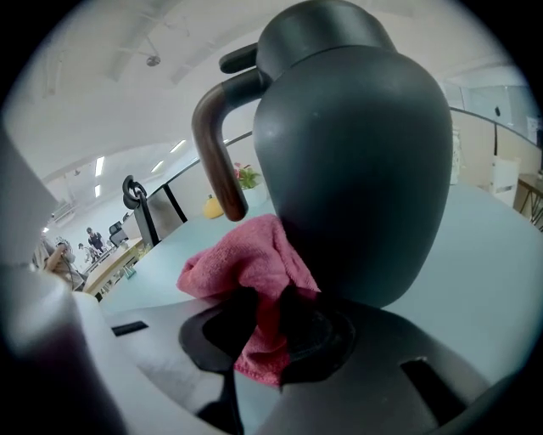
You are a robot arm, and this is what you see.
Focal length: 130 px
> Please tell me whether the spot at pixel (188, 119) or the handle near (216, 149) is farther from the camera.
the spot at pixel (188, 119)
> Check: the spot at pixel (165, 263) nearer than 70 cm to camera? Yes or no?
yes
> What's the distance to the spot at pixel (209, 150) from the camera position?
8.7 cm
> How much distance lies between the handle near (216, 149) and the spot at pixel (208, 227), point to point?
40.4 cm
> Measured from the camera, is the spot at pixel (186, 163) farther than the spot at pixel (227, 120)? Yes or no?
yes
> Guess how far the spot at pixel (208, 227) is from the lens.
43.9 cm
